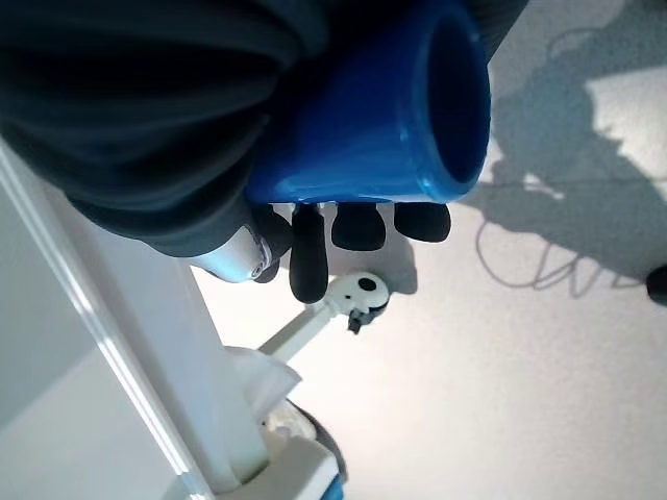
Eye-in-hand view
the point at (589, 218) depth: 44.2cm
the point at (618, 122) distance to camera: 38.4cm
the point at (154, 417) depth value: 18.8cm
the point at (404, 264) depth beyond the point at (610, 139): 24.8cm
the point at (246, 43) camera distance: 4.8cm
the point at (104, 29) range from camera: 4.1cm
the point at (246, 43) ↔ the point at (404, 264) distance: 62.3cm
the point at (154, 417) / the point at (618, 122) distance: 54.9cm
